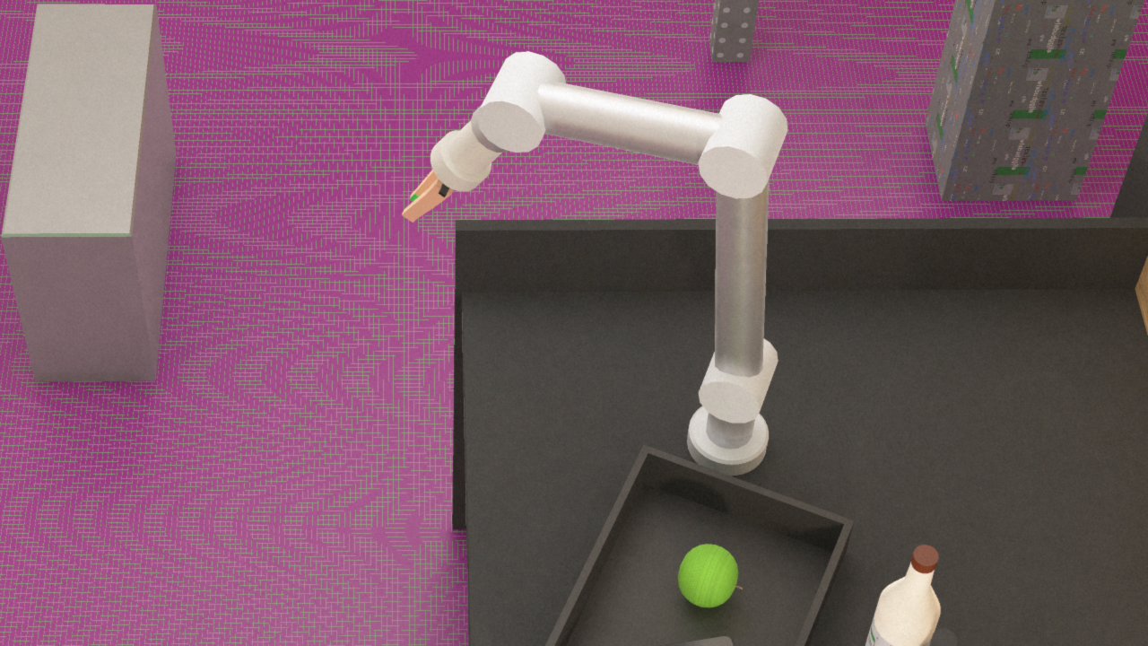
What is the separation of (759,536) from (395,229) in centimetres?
137.3

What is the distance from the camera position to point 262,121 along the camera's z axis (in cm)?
425.2

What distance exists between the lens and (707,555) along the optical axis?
2.822 metres

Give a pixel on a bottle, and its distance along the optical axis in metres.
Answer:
(908, 606), 2.629 metres

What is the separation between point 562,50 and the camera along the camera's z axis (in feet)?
14.496

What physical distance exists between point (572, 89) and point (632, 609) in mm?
701

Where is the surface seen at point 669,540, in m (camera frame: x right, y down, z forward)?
(0.129, 0.293, 2.932)

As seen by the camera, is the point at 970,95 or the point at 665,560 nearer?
the point at 665,560

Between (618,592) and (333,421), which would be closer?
(618,592)

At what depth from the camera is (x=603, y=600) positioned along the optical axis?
2867 millimetres

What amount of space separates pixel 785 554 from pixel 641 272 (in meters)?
0.495

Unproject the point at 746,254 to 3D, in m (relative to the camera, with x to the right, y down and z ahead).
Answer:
(0.213, -0.085, 2.690)

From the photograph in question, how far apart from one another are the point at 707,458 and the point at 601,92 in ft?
1.973

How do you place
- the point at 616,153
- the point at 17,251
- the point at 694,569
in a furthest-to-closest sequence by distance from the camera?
1. the point at 616,153
2. the point at 17,251
3. the point at 694,569

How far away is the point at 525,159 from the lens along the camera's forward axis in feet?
13.856

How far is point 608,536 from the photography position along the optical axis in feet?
9.354

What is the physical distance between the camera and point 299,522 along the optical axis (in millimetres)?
3669

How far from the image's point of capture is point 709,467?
299.8 cm
